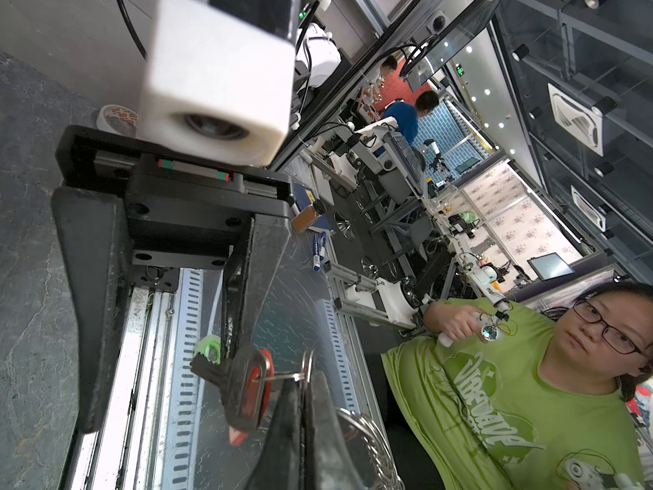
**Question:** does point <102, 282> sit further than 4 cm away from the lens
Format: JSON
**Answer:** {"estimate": true}

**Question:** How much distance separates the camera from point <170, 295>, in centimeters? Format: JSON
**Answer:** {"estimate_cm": 42.8}

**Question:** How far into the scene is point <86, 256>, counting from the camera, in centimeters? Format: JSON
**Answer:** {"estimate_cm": 8.8}

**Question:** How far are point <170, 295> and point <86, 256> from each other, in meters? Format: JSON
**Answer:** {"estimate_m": 0.387}

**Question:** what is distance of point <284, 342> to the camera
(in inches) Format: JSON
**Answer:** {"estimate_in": 22.1}

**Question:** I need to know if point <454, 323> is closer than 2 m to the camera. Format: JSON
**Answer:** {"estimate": true}

